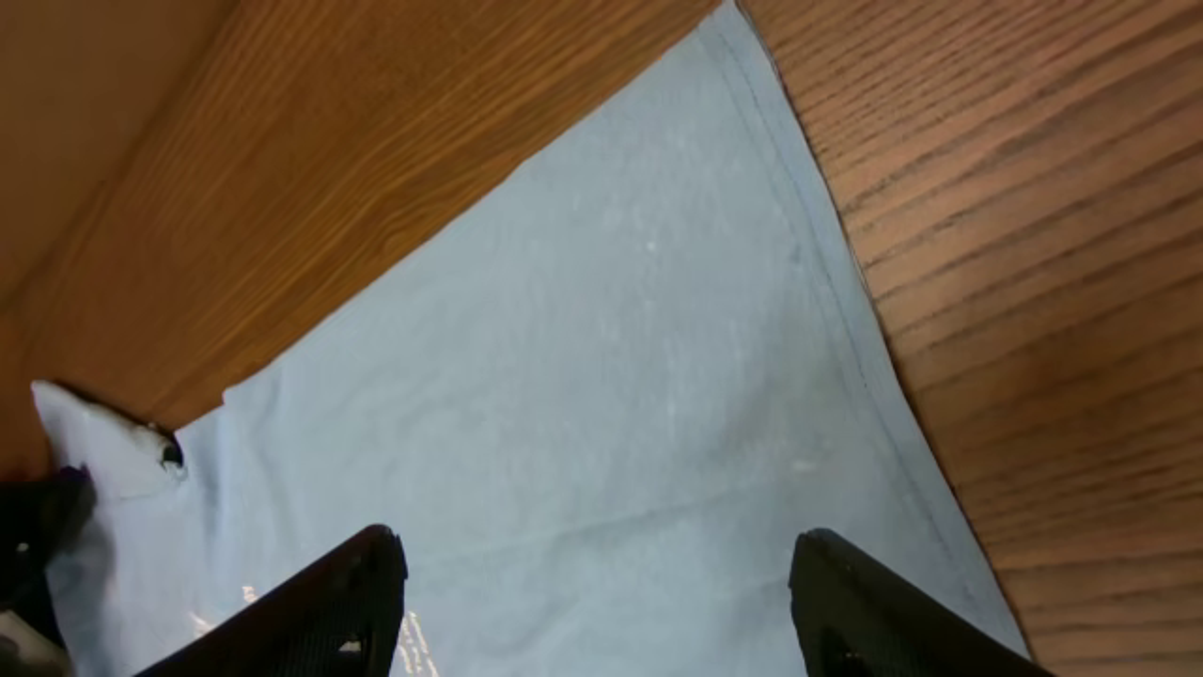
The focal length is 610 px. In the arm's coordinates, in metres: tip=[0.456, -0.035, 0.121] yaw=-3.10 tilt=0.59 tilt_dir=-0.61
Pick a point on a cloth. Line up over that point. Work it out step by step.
Cloth: at (594, 401)
Spot straight below the gripper: (776, 411)
Gap right in the image ≈ -0.071 m
Gap up in the image ≈ -0.003 m
Image right, in the arm's axes = (cos(yaw), sin(yaw)) = (cos(-3.10), sin(-3.10)) = (-0.999, -0.042)
Image up, in the arm's axes = (-sin(yaw), cos(yaw)) = (0.042, -0.999)
Move = gap right * image right + gap up * image up = -0.071 * (-0.999, -0.042) + (-0.003) * (0.042, -0.999) = (0.071, 0.006) m
Target = tip + move = (0.456, -0.035) + (0.071, 0.006) = (0.527, -0.029) m
Distance to move = sqrt(0.071^2 + 0.006^2) = 0.071 m
Lined up before moving (within 0.02 m)? 0.071 >= 0.02, so no
